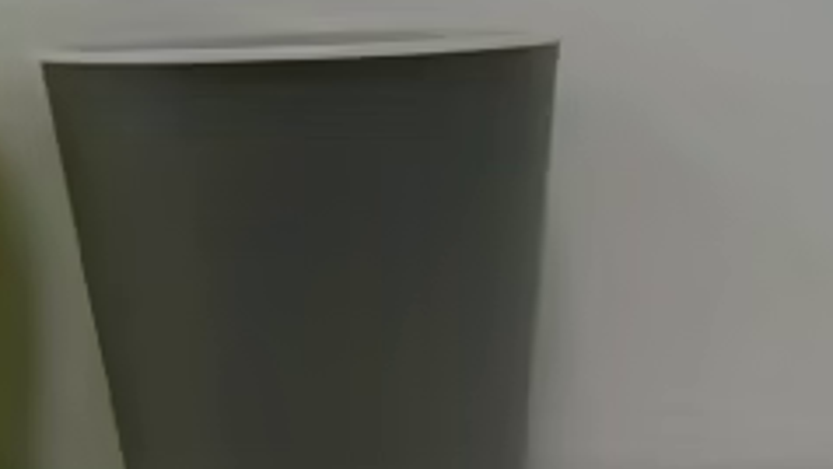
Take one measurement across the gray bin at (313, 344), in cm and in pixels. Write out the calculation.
Actual span ≈ 16.7 cm
Opposite edges: (102, 361), (532, 336)
Span in the image = sqrt((532 - 102)^2 + (361 - 336)^2) = 431 px
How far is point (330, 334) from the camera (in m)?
0.484
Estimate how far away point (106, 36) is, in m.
0.630
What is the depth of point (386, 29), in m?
0.628
